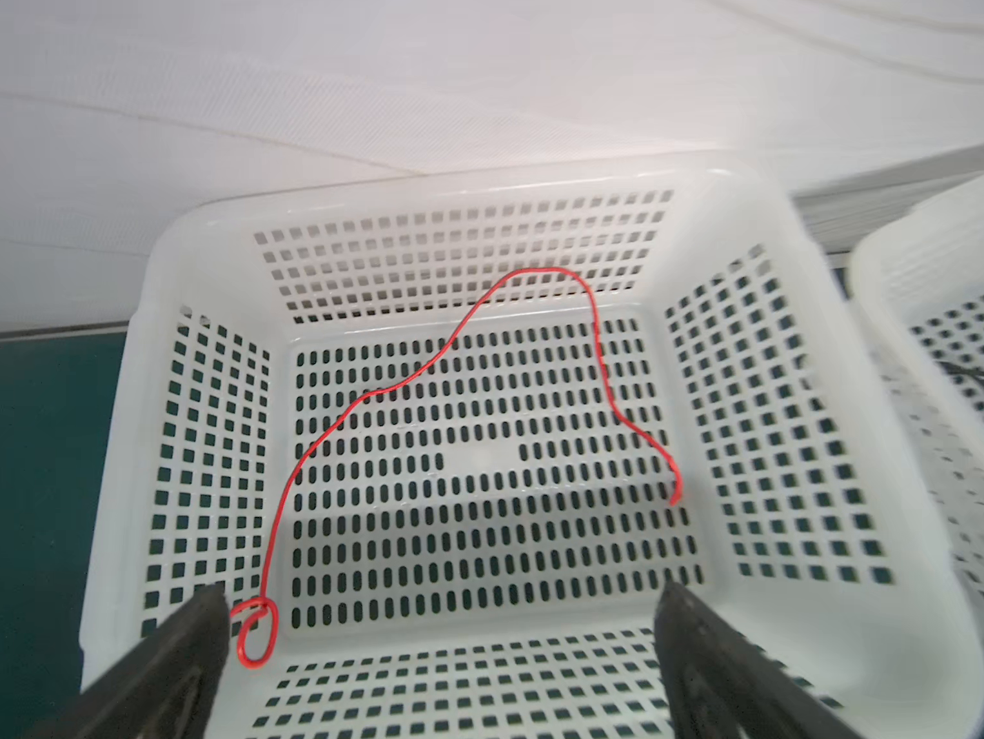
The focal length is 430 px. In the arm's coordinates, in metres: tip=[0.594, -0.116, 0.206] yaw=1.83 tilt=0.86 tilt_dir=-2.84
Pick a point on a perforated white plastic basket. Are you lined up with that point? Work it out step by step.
Perforated white plastic basket: at (483, 543)
Going straight down, the gripper lands at: (448, 577)
Gap right in the picture ≈ 0.023 m
Gap up in the picture ≈ 0.019 m
Picture right, in the arm's axes = (cos(yaw), sin(yaw)) = (cos(1.83), sin(1.83)) = (-0.256, 0.967)
Picture up, in the arm's axes = (-sin(yaw), cos(yaw)) = (-0.967, -0.256)
Move = gap right · picture right + gap up · picture up = 0.023 · (-0.256, 0.967) + 0.019 · (-0.967, -0.256) = (-0.024, 0.017) m
Target = tip + move = (0.594, -0.116) + (-0.024, 0.017) = (0.570, -0.099) m
Length of the move = √((-0.024)² + 0.017²) = 0.029 m
Lined up (within 0.02 m)? 0.029 ≥ 0.02, so no
